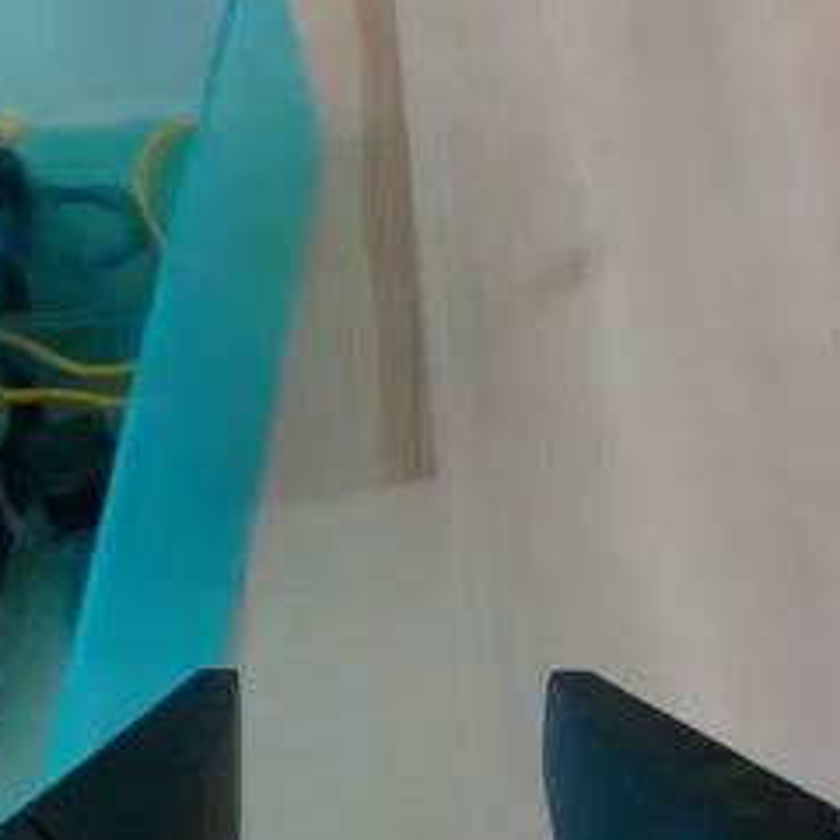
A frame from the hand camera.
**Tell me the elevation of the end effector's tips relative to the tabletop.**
11.1 centimeters

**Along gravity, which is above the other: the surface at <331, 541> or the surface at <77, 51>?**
The surface at <77, 51>

